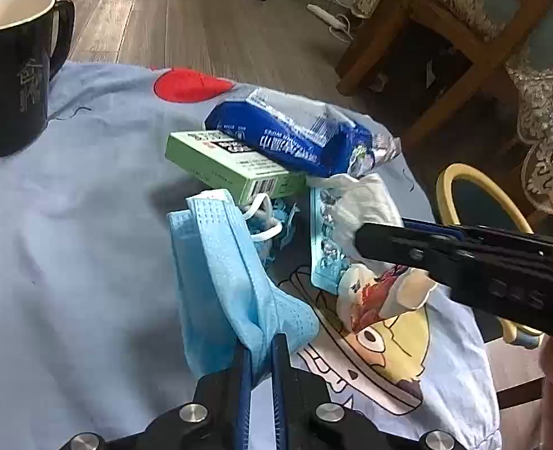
By how much does the camera's distance to the blue tablecloth at [57, 243] exceed its distance to the spot at [282, 335]? -> 74 millimetres
Which of the light blue face mask at [221, 277] and the spot at [519, 58] is the camera farther from? -> the spot at [519, 58]
What depth would a depth sensor at the camera report for the wooden chair at [481, 5]? -> 588 millimetres
Estimate depth: the red-printed paper cup at [380, 289]. -> 211 millimetres
Distance of the spot at [37, 432] from camera < 300 millimetres? Answer yes or no. -> yes
So how far away from us is the black mug at [3, 68] in this picture? -> 154 millimetres
The spot at [416, 330] vs the spot at [186, 266]: is the first one farther from the camera? Answer yes or no. -> yes
